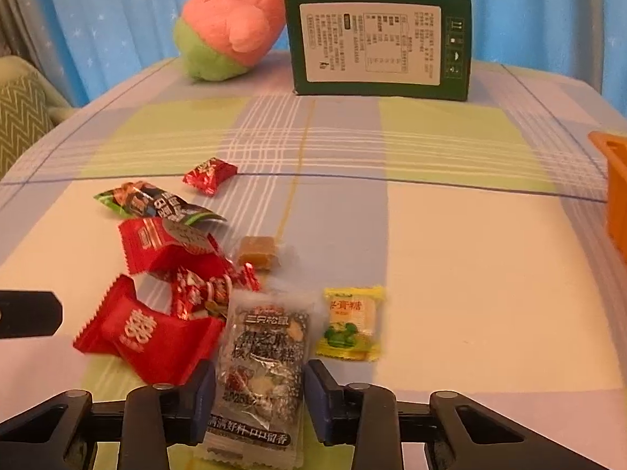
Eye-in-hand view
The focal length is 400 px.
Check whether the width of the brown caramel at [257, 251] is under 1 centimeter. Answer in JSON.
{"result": false}

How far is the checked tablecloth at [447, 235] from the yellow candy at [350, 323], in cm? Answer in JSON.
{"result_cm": 10.3}

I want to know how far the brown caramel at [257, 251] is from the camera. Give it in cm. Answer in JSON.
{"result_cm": 23.6}

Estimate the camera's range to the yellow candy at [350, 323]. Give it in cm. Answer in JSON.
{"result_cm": 19.5}

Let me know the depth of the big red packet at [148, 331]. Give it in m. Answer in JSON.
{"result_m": 0.186}

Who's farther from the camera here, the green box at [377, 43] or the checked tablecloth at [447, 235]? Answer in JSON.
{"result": "green box"}

